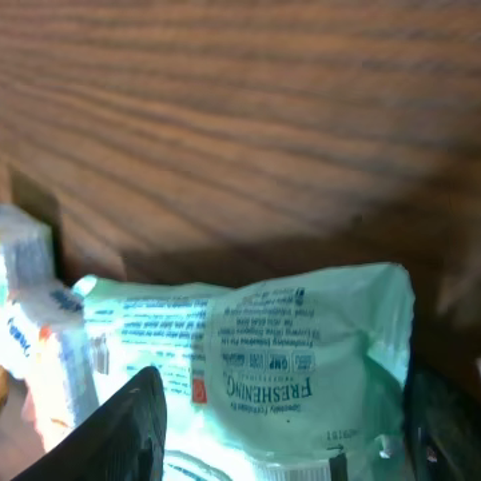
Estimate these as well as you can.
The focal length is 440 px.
From the wrist camera's point of view, how high or low is the teal packet relative to the gripper's aim, in centimetres? Roughly is fine. Number only. Positive means up.
+1
